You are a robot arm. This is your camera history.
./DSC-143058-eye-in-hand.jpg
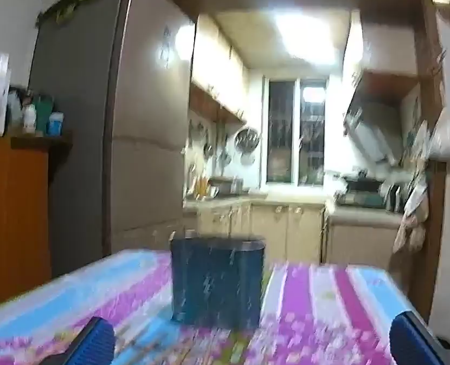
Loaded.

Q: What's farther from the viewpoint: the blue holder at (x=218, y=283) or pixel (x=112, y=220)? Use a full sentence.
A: Of the blue holder at (x=218, y=283) and pixel (x=112, y=220), the one sitting further away is pixel (x=112, y=220).
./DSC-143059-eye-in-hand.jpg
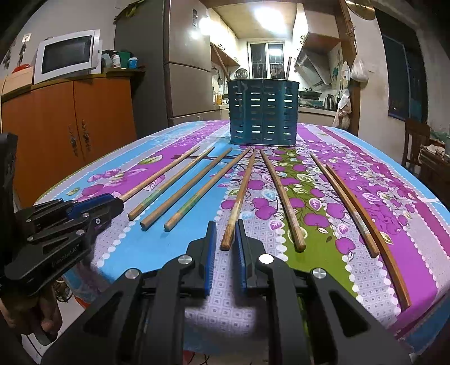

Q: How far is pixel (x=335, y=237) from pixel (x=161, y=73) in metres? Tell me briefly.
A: The Euclidean distance from pixel (x=335, y=237) to pixel (x=161, y=73) measures 1.1 meters.
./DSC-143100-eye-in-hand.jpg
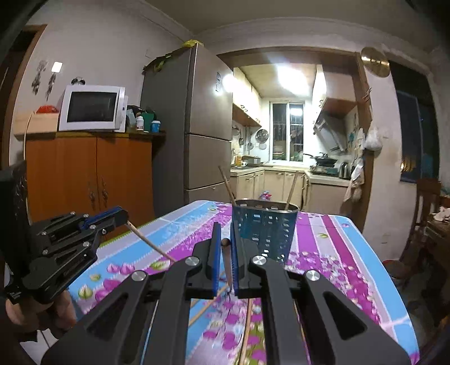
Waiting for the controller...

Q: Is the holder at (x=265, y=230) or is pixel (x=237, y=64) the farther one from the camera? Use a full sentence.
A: From the camera's viewpoint, the farther of the holder at (x=265, y=230) and pixel (x=237, y=64) is pixel (x=237, y=64).
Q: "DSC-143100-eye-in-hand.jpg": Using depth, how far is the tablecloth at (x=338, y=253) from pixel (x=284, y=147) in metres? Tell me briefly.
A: Straight-line distance, the tablecloth at (x=338, y=253) to pixel (x=284, y=147): 3.4 meters.
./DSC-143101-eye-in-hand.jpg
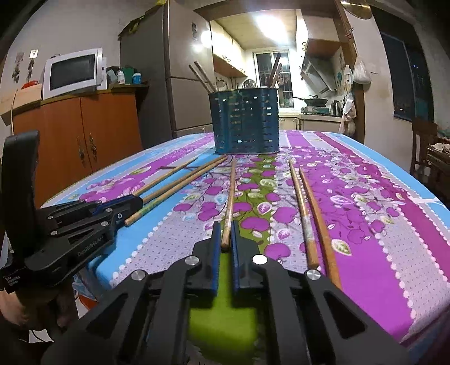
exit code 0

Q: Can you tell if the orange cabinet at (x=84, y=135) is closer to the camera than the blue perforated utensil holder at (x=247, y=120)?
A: no
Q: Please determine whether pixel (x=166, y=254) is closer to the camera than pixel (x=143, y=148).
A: yes
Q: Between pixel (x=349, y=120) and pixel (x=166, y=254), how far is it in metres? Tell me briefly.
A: As the crow flies, pixel (x=166, y=254) to pixel (x=349, y=120) is 1.6 meters.
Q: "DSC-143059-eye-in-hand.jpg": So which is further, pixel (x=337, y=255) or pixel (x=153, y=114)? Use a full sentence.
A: Comparing how far pixel (x=337, y=255) and pixel (x=153, y=114) are from the camera, the farther is pixel (x=153, y=114).
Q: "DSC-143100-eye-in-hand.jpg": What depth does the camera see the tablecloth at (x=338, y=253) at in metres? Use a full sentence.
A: Looking through the camera, the tablecloth at (x=338, y=253) is about 0.4 meters away.
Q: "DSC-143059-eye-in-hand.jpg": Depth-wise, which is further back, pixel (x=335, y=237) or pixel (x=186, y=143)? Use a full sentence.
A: Between pixel (x=186, y=143) and pixel (x=335, y=237), the one that lies farther from the camera is pixel (x=186, y=143).
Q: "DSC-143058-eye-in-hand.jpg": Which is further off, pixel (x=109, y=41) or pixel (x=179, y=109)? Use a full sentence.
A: Of pixel (x=109, y=41) and pixel (x=179, y=109), the more distant from the viewpoint is pixel (x=179, y=109).
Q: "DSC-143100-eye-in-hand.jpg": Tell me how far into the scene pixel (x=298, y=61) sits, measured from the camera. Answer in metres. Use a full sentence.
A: The estimated depth of pixel (x=298, y=61) from the camera is 1.4 meters.
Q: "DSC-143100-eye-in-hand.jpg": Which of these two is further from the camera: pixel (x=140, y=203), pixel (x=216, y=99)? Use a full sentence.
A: Of pixel (x=140, y=203) and pixel (x=216, y=99), the camera is farther from pixel (x=216, y=99).
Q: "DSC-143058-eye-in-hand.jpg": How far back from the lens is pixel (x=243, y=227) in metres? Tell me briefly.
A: Pixel (x=243, y=227) has a depth from the camera of 3.1 meters.
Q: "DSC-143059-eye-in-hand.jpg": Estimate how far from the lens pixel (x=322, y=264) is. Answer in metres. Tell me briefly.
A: The distance between the lens and pixel (x=322, y=264) is 0.1 meters.
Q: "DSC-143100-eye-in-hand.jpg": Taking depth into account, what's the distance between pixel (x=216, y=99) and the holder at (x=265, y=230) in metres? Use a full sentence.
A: Taking depth into account, pixel (x=216, y=99) and the holder at (x=265, y=230) are 1.1 meters apart.
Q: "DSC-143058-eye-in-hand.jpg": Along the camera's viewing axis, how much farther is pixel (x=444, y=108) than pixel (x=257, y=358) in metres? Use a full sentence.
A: With pixel (x=257, y=358) set to zero depth, pixel (x=444, y=108) sits at 1.0 meters.
